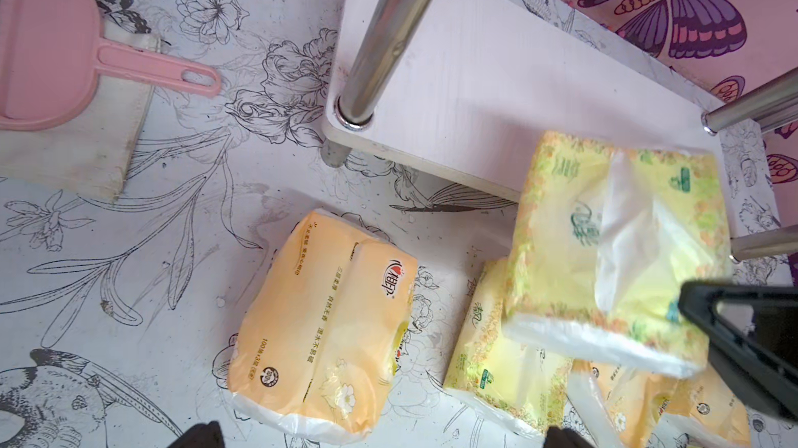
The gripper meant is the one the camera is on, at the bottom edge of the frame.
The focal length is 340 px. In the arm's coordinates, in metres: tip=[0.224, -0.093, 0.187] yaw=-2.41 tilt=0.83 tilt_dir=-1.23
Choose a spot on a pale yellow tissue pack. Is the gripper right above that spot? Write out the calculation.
Pale yellow tissue pack: pixel (327, 317)
Spot straight below the gripper: (304, 398)
Gap right in the image ≈ 0.012 m
Gap up in the image ≈ 0.047 m
Image right, in the arm's axes = (cos(yaw), sin(yaw)) = (cos(-2.41), sin(-2.41)) = (-0.744, -0.668)
Image up, in the arm's axes = (-sin(yaw), cos(yaw)) = (0.668, -0.744)
Move = gap right · image right + gap up · image up = 0.012 · (-0.744, -0.668) + 0.047 · (0.668, -0.744) = (0.022, -0.043) m
New position = tip + move = (0.224, -0.093) + (0.022, -0.043) = (0.246, -0.136) m
Distance to move = √(0.022² + (-0.043)²) = 0.048 m
Lined up (within 0.02 m)? 0.048 ≥ 0.02, so no
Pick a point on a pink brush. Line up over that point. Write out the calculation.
Pink brush: pixel (10, 51)
Spot straight below the gripper: (304, 398)
Gap right in the image ≈ -0.196 m
Gap up in the image ≈ 0.203 m
Image right, in the arm's axes = (cos(yaw), sin(yaw)) = (cos(-2.41), sin(-2.41)) = (-0.744, -0.668)
Image up, in the arm's axes = (-sin(yaw), cos(yaw)) = (0.668, -0.744)
Move = gap right · image right + gap up · image up = -0.196 · (-0.744, -0.668) + 0.203 · (0.668, -0.744) = (0.281, -0.020) m
New position = tip + move = (0.224, -0.093) + (0.281, -0.020) = (0.505, -0.113) m
Distance to move = √(0.281² + (-0.020)²) = 0.282 m
Lined up to begin with (within 0.02 m)? 0.282 ≥ 0.02, so no
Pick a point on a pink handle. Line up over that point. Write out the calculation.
Pink handle: pixel (143, 66)
Spot straight below the gripper: (304, 398)
Gap right in the image ≈ -0.127 m
Gap up in the image ≈ 0.220 m
Image right, in the arm's axes = (cos(yaw), sin(yaw)) = (cos(-2.41), sin(-2.41)) = (-0.744, -0.668)
Image up, in the arm's axes = (-sin(yaw), cos(yaw)) = (0.668, -0.744)
Move = gap right · image right + gap up · image up = -0.127 · (-0.744, -0.668) + 0.220 · (0.668, -0.744) = (0.241, -0.079) m
New position = tip + move = (0.224, -0.093) + (0.241, -0.079) = (0.465, -0.172) m
Distance to move = √(0.241² + (-0.079)²) = 0.254 m
Lined up to begin with (within 0.02 m)? 0.254 ≥ 0.02, so no
